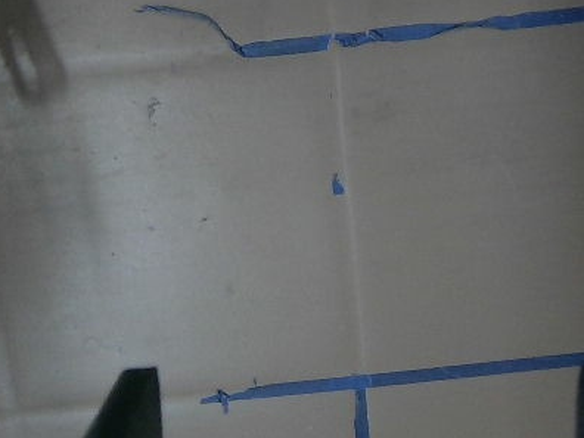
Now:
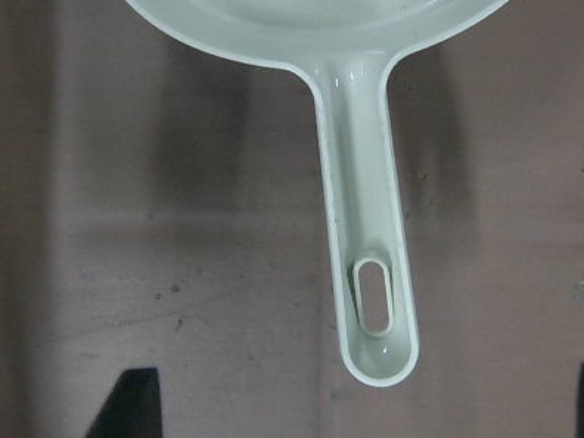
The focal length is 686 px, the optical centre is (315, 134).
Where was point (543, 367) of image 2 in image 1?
[139, 173]
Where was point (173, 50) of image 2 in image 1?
out of view
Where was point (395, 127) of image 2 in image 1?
out of view
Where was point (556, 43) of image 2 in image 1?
out of view
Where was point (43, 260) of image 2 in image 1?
out of view
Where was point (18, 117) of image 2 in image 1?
out of view
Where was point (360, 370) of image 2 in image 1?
out of view
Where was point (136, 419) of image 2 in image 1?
on the gripper
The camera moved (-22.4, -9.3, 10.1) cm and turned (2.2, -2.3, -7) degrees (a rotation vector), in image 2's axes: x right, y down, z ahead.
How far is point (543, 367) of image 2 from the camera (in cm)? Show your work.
In image 1: (139, 173)
Lens distortion: small
With the camera's turn undone = (139, 173) rotated by (-2.2, 2.3, 7) degrees = (163, 179)
Disparity in x = 163 - 543 = -380 px
Pixels from centre = 163 - 315 = -152 px
Depth = (focal length * move right - pixels from centre * move ahead) / disparity = (686 * (-22.4) - (-152) * 10.1) / (-380) = (-15366.4 - (-1535.2)) / (-380) = -13831.2 / (-380) = 36.4 cm
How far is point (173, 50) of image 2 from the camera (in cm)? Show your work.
In image 1: out of view, so can't triangulate
Estimated depth: about 34.7 cm
